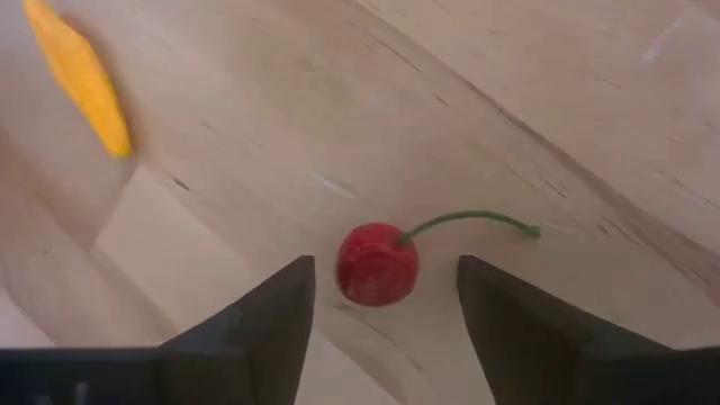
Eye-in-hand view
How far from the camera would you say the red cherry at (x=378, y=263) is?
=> Approximately 102 millimetres.
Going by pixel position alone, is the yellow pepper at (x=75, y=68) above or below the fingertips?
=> Above.
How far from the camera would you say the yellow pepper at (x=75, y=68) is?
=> Approximately 131 millimetres.
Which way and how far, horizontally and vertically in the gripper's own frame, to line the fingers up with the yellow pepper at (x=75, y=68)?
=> 113 millimetres to the left; 56 millimetres up.
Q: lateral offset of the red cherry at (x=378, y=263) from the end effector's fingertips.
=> 5 millimetres to the left.
